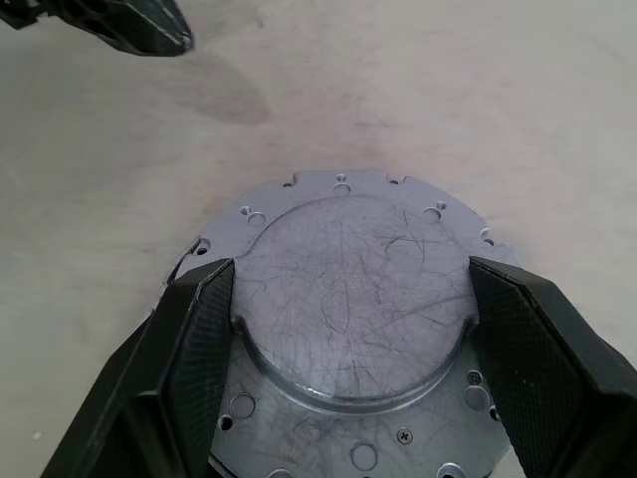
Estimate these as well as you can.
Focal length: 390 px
Operator: Can you tell how far the spot at pixel x=312, y=301 is from the camera?
A: 9 cm
B: 15 cm
Robot: A
Operator: Find the depth of the lid at x=348, y=299.
A: 18 cm
B: 9 cm
Robot: B
Operator: The spot at pixel x=179, y=105 or the spot at pixel x=257, y=386, farther from camera?
A: the spot at pixel x=179, y=105
B: the spot at pixel x=257, y=386
Robot: A
